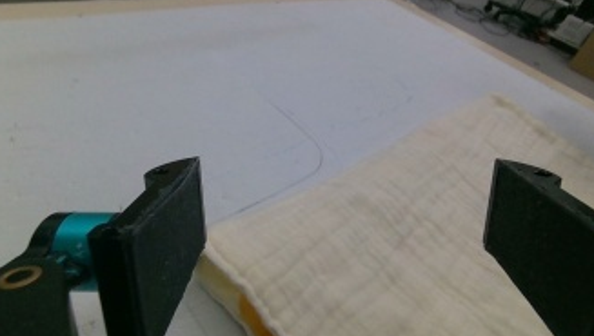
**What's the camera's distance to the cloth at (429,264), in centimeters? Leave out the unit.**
19.6

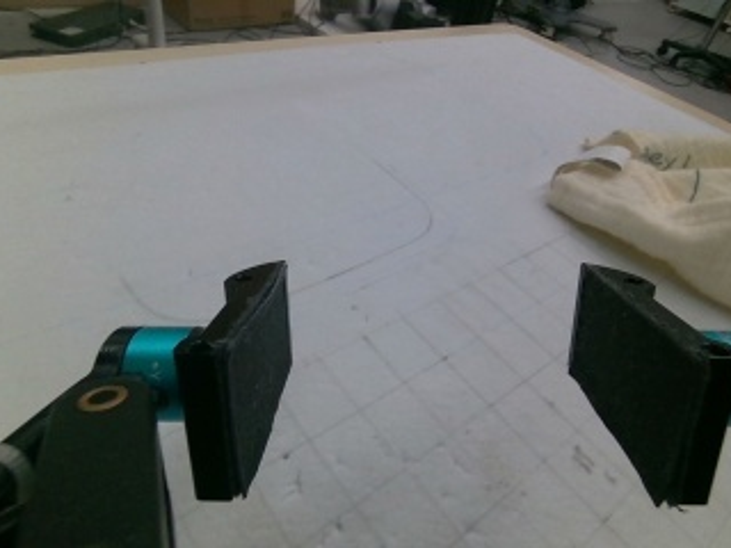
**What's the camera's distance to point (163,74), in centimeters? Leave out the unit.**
32.3

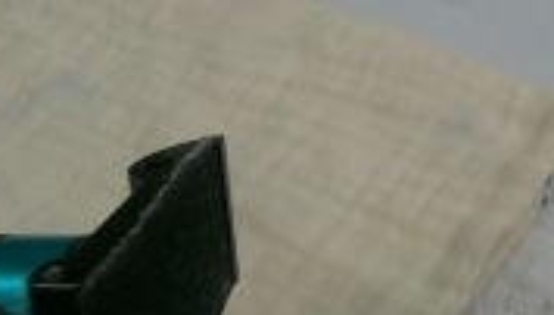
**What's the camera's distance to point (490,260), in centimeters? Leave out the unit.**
15.8

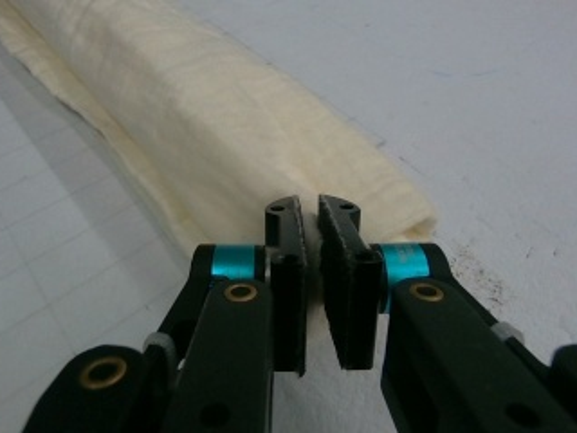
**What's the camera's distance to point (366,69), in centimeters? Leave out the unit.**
20.6

